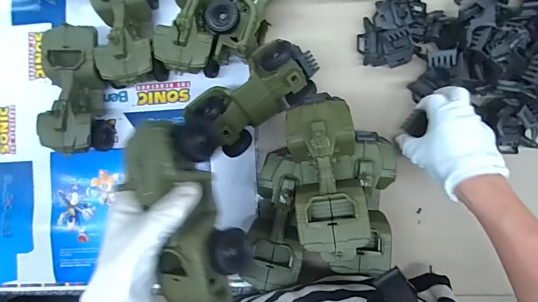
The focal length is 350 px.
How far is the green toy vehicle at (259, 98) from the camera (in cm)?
48.4
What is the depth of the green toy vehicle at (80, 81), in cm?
51.3
